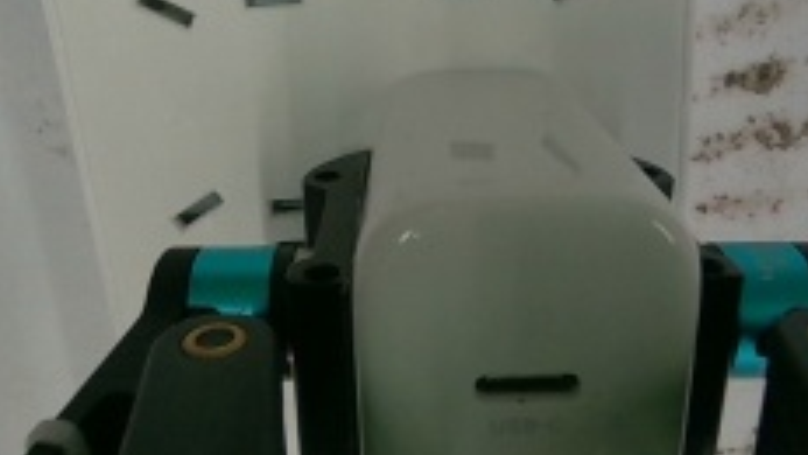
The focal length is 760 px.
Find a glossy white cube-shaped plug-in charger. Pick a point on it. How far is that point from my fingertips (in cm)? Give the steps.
Where the fingertips would meet: at (461, 214), depth ≈ 11.2 cm
Glossy white cube-shaped plug-in charger: at (529, 278), depth ≈ 6.5 cm
Ahead = object depth - fingertip depth = 6.5 - 11.2 = -4.7 cm
Right of the fingertips ≈ 0.2 cm
Down from the fingertips ≈ 0.3 cm
Distance = √(ahead² + right² + down²) = √((-4.7)² + 0.2² + 0.3²) = 4.7 cm
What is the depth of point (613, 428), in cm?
7.0
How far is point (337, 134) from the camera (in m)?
0.105
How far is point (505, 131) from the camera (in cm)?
7.5
